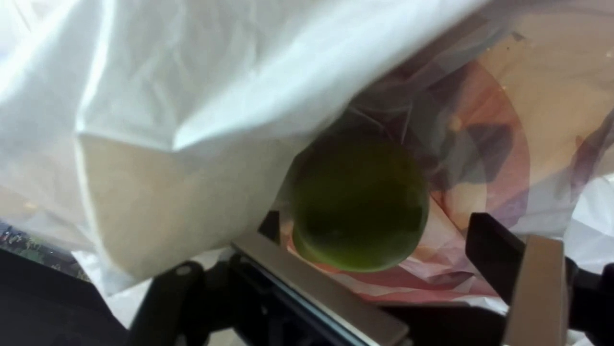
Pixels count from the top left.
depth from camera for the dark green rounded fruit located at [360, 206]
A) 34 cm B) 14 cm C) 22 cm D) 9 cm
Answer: B
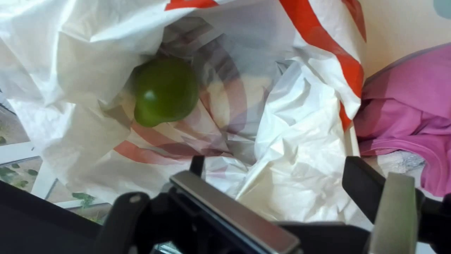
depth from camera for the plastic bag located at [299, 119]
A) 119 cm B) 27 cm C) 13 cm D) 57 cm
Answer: B
